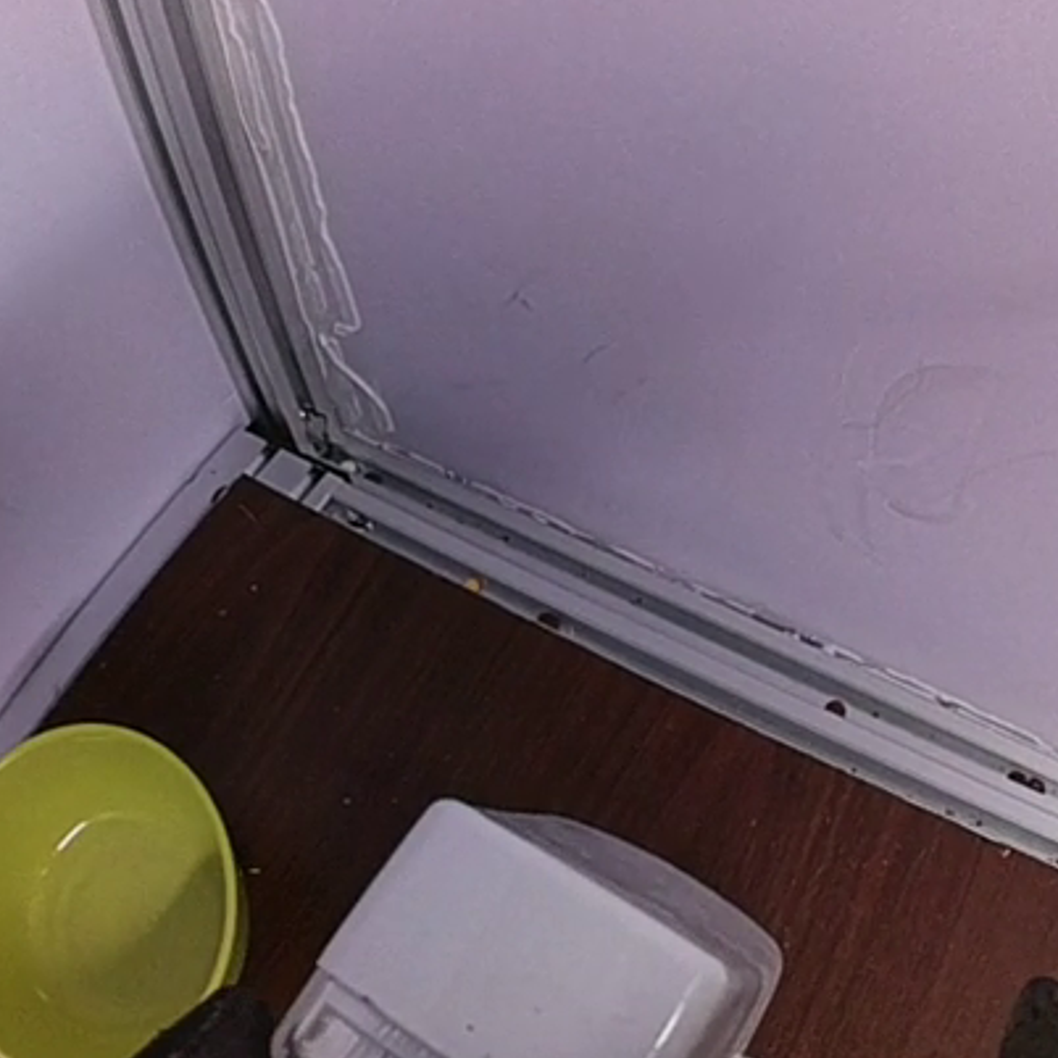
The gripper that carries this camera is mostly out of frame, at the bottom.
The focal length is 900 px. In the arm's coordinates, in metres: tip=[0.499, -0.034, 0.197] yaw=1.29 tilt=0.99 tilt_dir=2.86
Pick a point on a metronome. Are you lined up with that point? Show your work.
Metronome: at (532, 982)
Where the gripper would land if lowered vertically: (638, 1046)
Offset right in the image ≈ -0.010 m
Offset up in the image ≈ 0.006 m
Image right, in the arm's axes = (cos(yaw), sin(yaw)) = (cos(1.29), sin(1.29)) = (0.277, 0.961)
Image up, in the arm's axes = (-sin(yaw), cos(yaw)) = (-0.961, 0.277)
Move = offset right × image right + offset up × image up = -0.010 × (0.277, 0.961) + 0.006 × (-0.961, 0.277) = (-0.009, -0.008) m
Target = tip + move = (0.499, -0.034) + (-0.009, -0.008) = (0.490, -0.042) m
Length of the move = √((-0.009)² + (-0.008)²) = 0.012 m
Lined up (within 0.02 m)? 0.012 < 0.02, so yes
